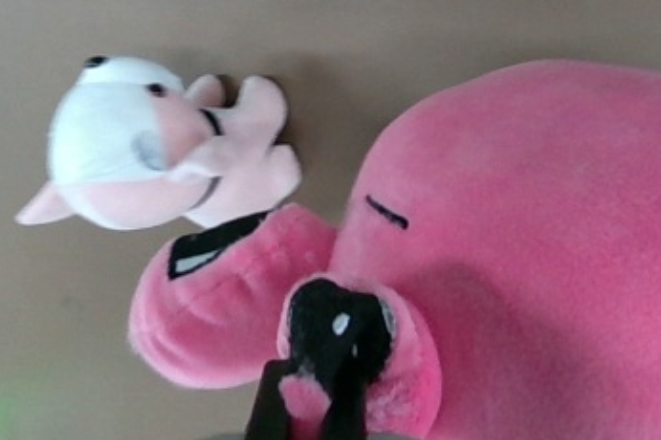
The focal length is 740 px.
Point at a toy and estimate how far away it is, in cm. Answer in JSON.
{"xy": [149, 152], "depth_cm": 44.3}
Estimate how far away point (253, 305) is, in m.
0.201
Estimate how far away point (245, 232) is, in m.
0.221
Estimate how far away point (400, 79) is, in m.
0.523
